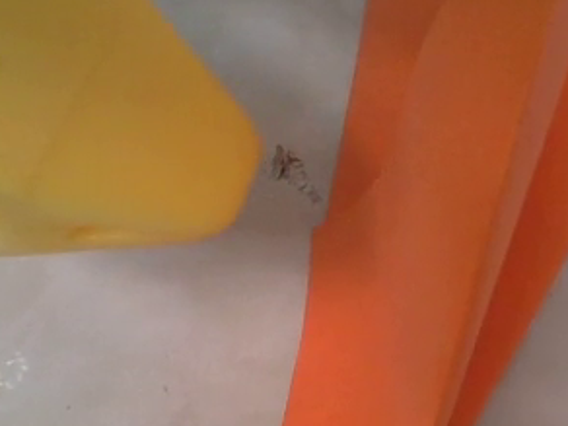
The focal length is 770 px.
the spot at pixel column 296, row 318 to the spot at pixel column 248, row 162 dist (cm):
4.8
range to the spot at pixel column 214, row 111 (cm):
8.1
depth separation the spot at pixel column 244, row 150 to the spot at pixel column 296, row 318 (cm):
4.3
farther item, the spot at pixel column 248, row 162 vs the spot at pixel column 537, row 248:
spot at pixel column 537, row 248
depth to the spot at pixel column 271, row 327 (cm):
12.5
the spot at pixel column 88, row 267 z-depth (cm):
13.6
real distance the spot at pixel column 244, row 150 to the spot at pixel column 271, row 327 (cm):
5.0
